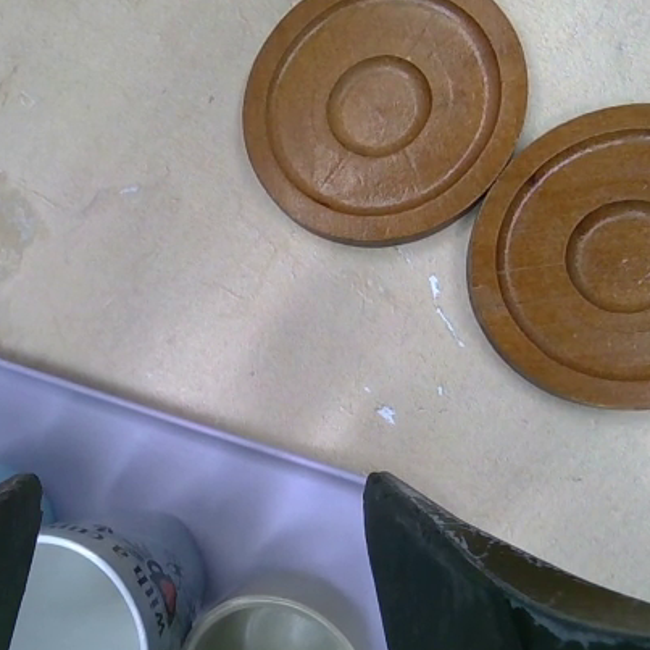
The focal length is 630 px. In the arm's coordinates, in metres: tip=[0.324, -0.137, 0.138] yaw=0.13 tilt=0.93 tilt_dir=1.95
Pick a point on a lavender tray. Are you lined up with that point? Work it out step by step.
Lavender tray: at (262, 507)
Where the gripper would land if it went straight down: (296, 459)
Error right in the picture ≈ -0.016 m
Error up in the picture ≈ -0.021 m
Picture right, in the arm's axes = (cos(yaw), sin(yaw)) = (cos(0.13), sin(0.13)) = (0.992, 0.130)
Picture up, in the arm's axes = (-sin(yaw), cos(yaw)) = (-0.130, 0.992)
Move = error right × picture right + error up × picture up = -0.016 × (0.992, 0.130) + (-0.021) × (-0.130, 0.992) = (-0.013, -0.023) m
Target = tip + move = (0.324, -0.137) + (-0.013, -0.023) = (0.311, -0.160) m
Distance to move = √((-0.013)² + (-0.023)²) = 0.026 m
Lined up (within 0.02 m)? 0.026 ≥ 0.02, so no
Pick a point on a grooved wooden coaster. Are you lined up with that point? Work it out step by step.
Grooved wooden coaster: at (383, 115)
Where the gripper would land if it went straight down: (296, 459)
Error right in the picture ≈ 0.036 m
Error up in the picture ≈ 0.136 m
Picture right, in the arm's axes = (cos(yaw), sin(yaw)) = (cos(0.13), sin(0.13)) = (0.992, 0.130)
Picture up, in the arm's axes = (-sin(yaw), cos(yaw)) = (-0.130, 0.992)
Move = error right × picture right + error up × picture up = 0.036 × (0.992, 0.130) + 0.136 × (-0.130, 0.992) = (0.018, 0.140) m
Target = tip + move = (0.324, -0.137) + (0.018, 0.140) = (0.342, 0.003) m
Distance to move = √(0.018² + 0.140²) = 0.141 m
Lined up (within 0.02 m)? 0.141 ≥ 0.02, so no
